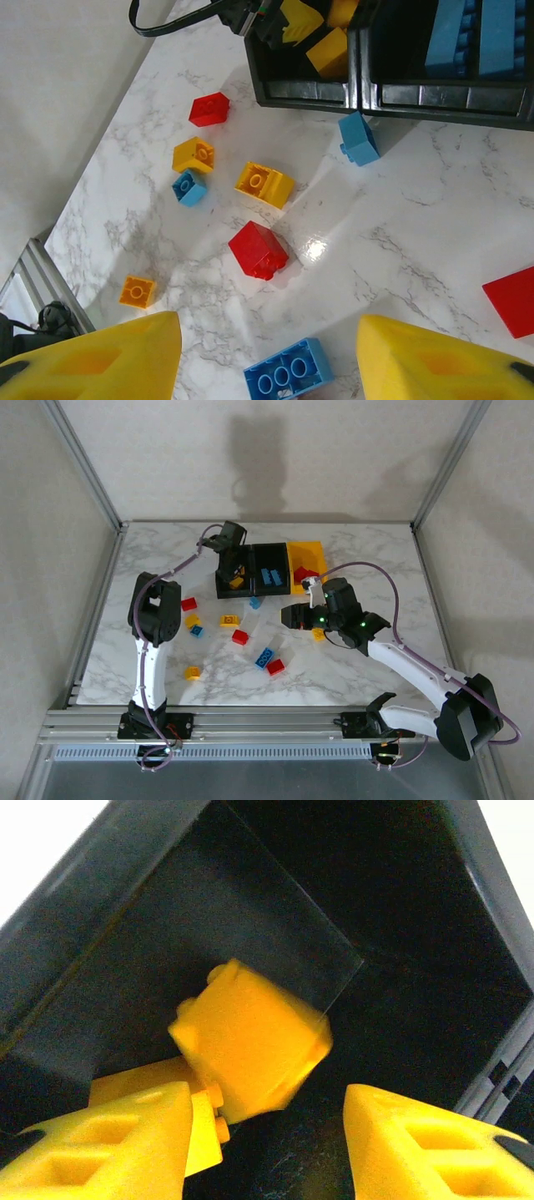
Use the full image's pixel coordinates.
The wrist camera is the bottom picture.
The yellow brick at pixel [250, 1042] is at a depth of 11.2 cm.
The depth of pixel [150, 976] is 12.3 cm.
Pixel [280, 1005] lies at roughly 11.4 cm from the camera.
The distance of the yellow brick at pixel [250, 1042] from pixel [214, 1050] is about 1.3 cm.
